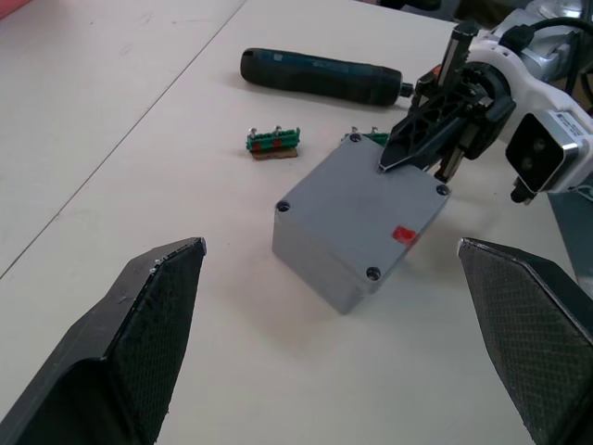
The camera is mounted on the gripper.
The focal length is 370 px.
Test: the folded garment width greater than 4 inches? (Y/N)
folded garment not found
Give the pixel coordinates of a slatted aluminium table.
slatted aluminium table not visible
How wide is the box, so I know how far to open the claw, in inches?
2.8
